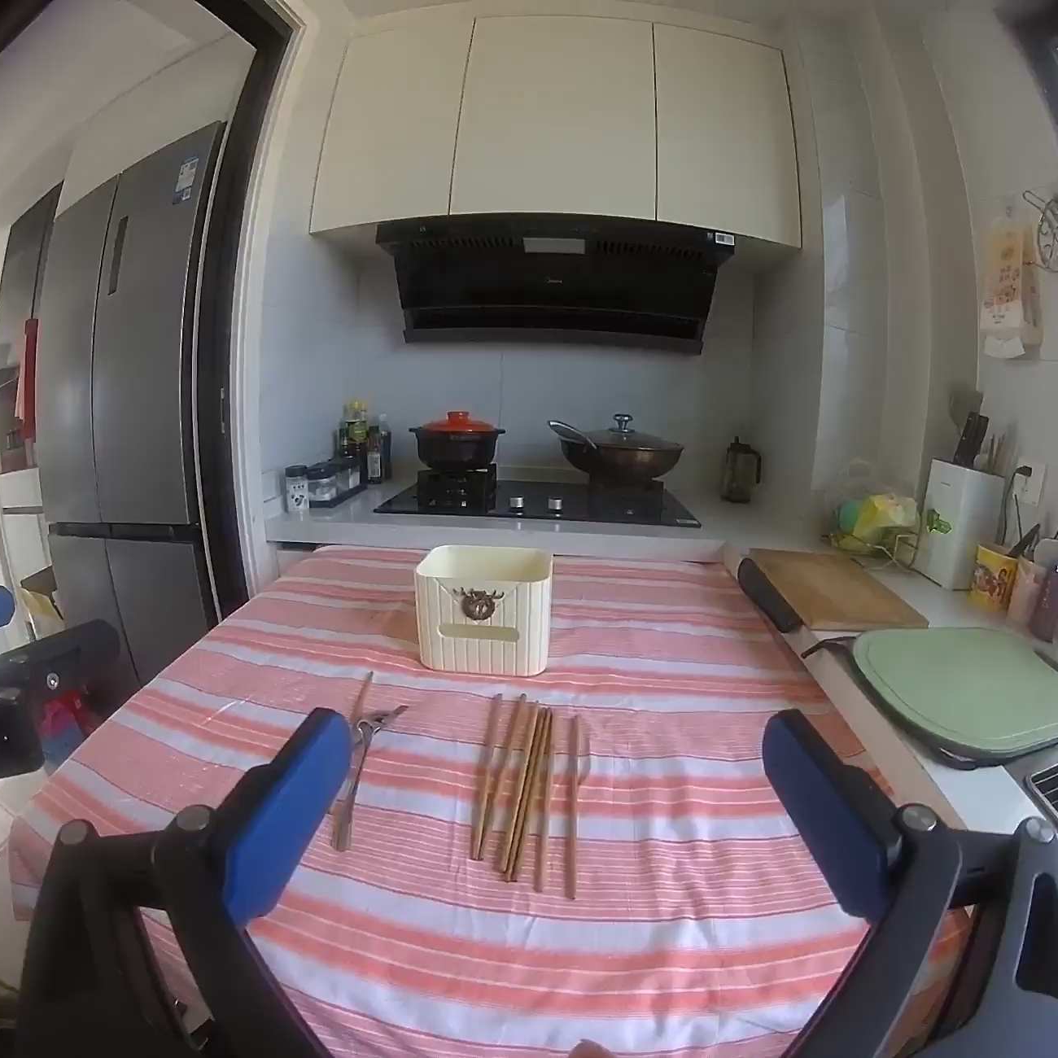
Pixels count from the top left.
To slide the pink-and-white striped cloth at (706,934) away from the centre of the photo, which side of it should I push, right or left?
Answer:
Left
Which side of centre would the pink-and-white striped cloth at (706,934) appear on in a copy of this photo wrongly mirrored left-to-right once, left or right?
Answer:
Left
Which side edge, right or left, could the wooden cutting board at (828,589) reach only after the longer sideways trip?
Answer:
Left
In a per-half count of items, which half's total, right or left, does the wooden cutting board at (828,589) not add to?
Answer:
Left
